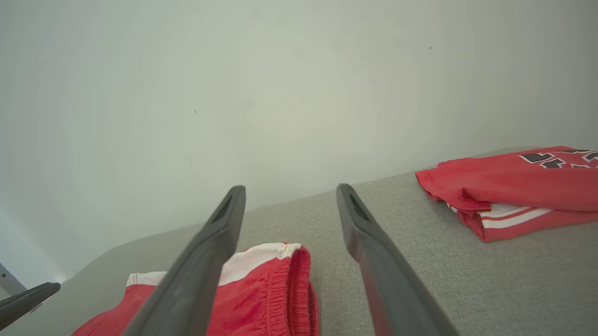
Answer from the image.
Less than 0.3 metres between the lens and the surface at <52, 149>?
=> No.
How far off is the surface at <398, 190> from the surface at <420, 165> (metres)?
=> About 0.251 metres.
Which is at less depth: the surface at <451, 191> or the surface at <398, 190>?
=> The surface at <451, 191>.
